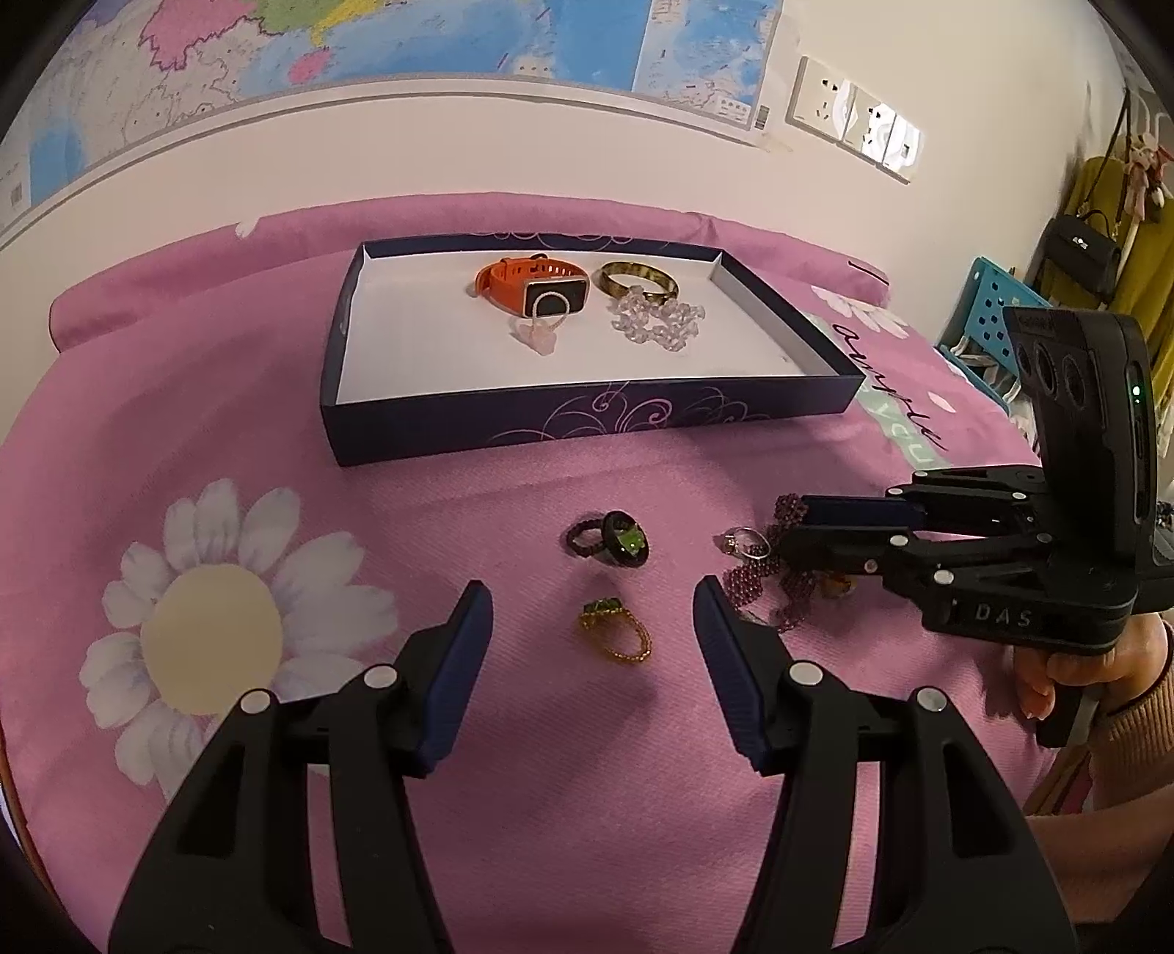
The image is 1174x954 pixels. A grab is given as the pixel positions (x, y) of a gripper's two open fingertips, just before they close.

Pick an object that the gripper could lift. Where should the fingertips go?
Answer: [[585, 573], [618, 656]]

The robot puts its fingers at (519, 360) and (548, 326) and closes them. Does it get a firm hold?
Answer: Yes

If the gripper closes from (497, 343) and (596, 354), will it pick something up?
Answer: No

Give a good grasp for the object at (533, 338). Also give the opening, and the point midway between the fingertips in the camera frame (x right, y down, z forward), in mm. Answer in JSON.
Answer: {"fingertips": [[506, 333], [564, 350]], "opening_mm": 35, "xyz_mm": [-31, -72, 239]}

